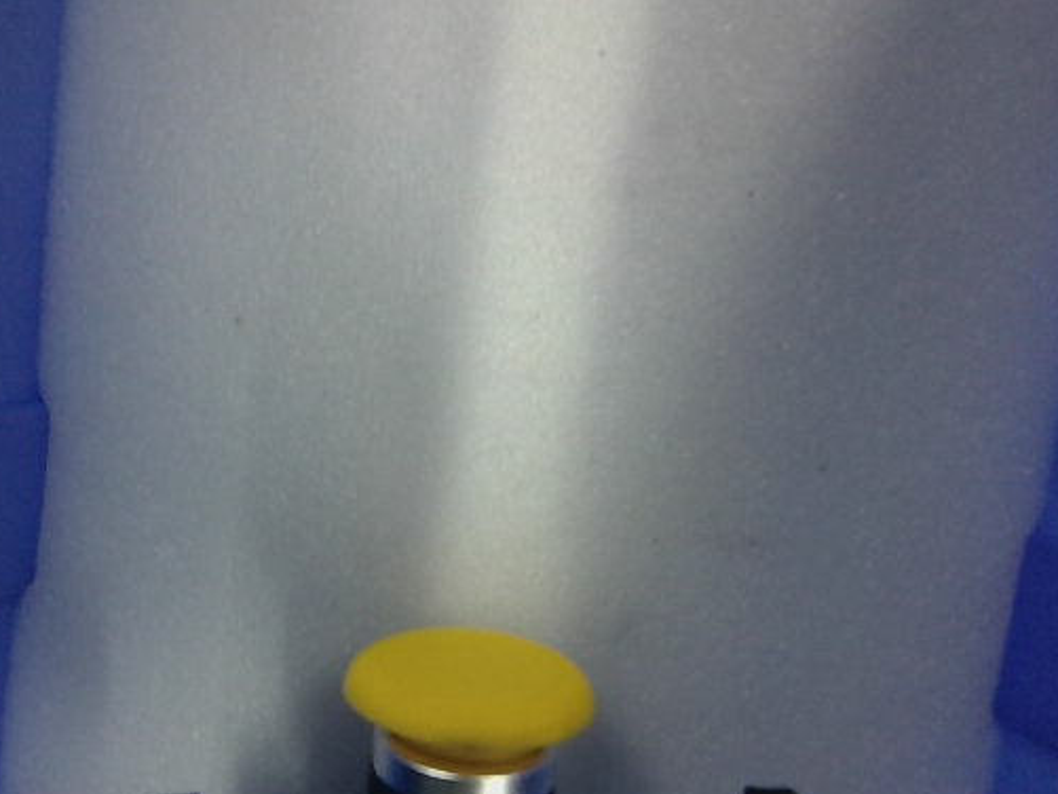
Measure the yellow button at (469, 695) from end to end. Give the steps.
Physical span ≈ 4.3 cm
Opposite edges: (345, 695), (592, 695)
Apparent span = 592 − 345 = 247 px
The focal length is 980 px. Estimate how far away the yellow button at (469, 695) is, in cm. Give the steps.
Distance from the camera = focal length × physical span / apparent span = 980 × 4.3 / 247 = 17.1 cm
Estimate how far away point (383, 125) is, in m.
0.17
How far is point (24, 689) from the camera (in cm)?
18.0
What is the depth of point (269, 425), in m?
0.17
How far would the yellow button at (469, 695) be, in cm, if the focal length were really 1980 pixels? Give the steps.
Distance from the camera = focal length × physical span / apparent span = 1980 × 4.3 / 247 = 34.5 cm
